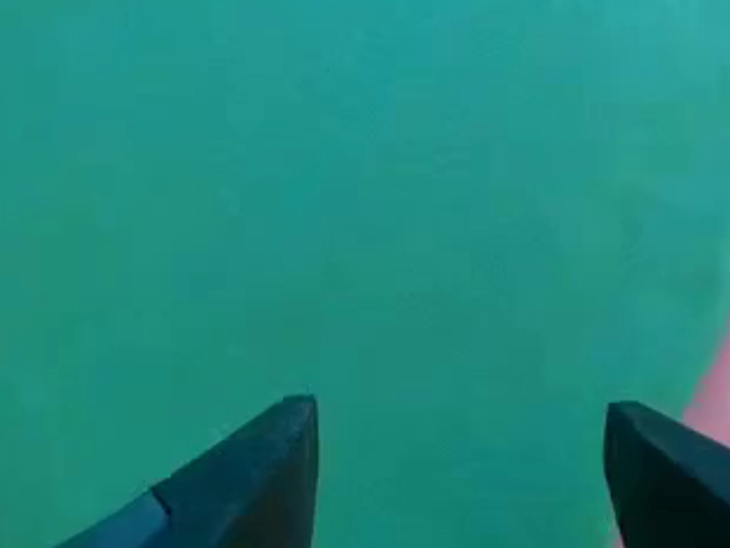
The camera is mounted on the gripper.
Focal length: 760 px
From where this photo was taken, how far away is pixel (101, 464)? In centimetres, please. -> 18.4 cm
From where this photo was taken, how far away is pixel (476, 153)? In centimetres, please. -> 18.1 cm
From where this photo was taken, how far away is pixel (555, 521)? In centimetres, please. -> 15.4 cm
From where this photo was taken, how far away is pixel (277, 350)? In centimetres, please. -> 18.1 cm
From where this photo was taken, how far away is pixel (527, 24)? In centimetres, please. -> 18.7 cm
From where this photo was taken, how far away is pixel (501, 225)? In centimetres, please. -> 17.4 cm
